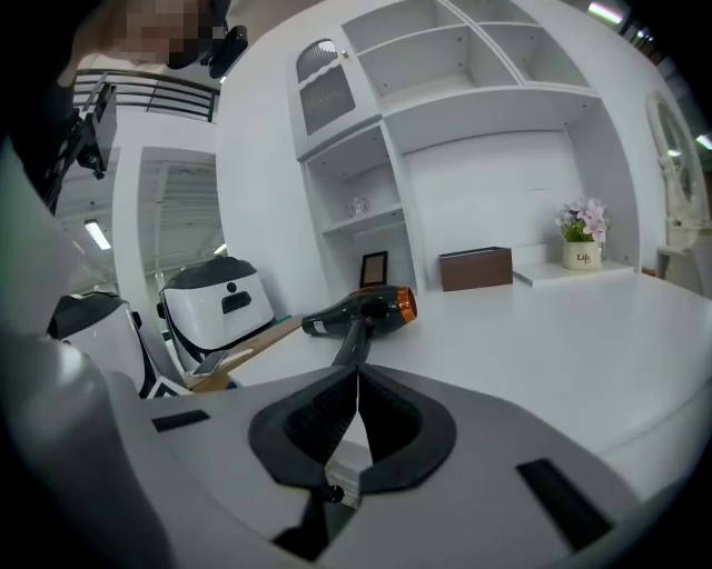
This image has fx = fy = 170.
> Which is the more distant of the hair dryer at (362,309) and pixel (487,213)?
Pixel (487,213)
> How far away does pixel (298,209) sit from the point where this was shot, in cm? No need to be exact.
83 centimeters
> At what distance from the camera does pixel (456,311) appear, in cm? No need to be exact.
32 centimeters
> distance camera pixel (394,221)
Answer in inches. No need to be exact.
23 inches
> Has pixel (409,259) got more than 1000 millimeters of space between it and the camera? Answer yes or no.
No
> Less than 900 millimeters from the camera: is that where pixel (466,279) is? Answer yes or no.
Yes
